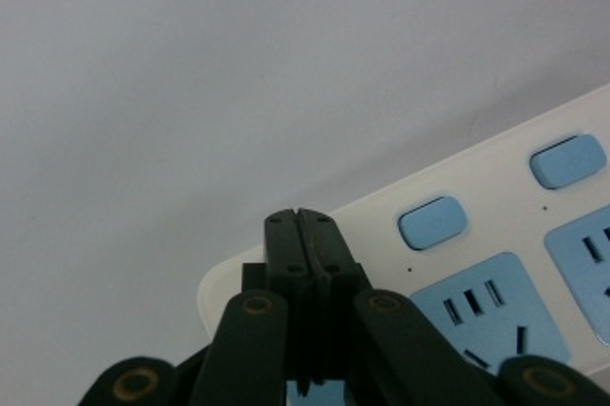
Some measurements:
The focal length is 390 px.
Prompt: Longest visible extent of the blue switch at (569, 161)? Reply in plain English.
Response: Around 0.8 inches, longest side.

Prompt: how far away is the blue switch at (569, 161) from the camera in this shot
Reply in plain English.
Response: 4.3 inches, roughly.

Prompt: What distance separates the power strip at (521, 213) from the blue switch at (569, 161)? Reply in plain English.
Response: About 0.8 inches apart.

